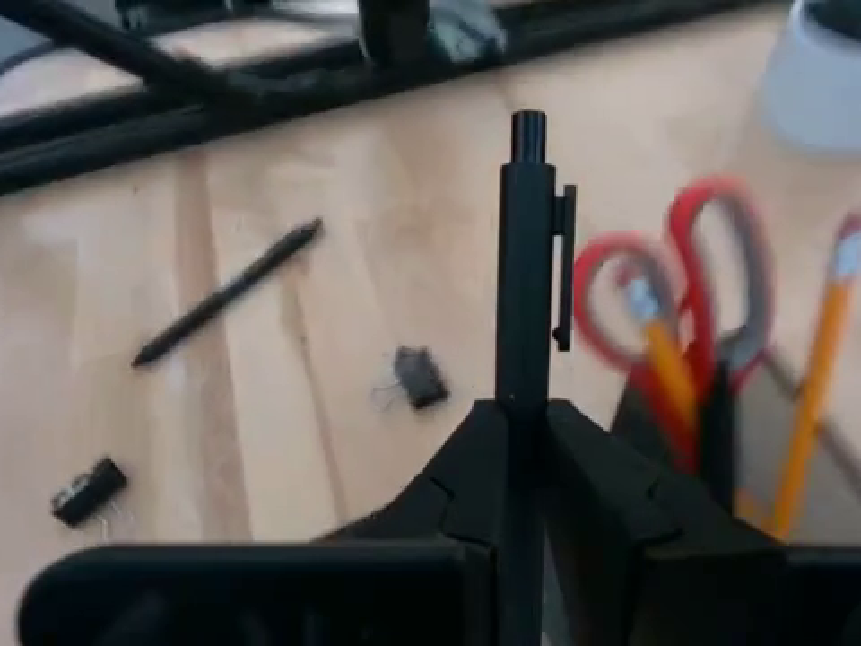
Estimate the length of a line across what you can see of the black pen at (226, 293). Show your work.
Physical size ~ 14.6 cm
Opposite edges: (133, 366), (320, 221)
Size in pixels = sqrt((320 - 133)**2 + (366 - 221)**2) = 237 px
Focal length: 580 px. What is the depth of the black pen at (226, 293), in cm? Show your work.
Depth = focal length * physical size / size in pixels = 580 * 14.6 / 237 = 35.7 cm
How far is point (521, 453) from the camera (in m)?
0.100
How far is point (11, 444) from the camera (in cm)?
31.7
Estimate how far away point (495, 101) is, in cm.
46.6
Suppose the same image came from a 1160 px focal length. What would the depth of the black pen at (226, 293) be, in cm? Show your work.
Depth = focal length * physical size / size in pixels = 1160 * 14.6 / 237 = 71.5 cm
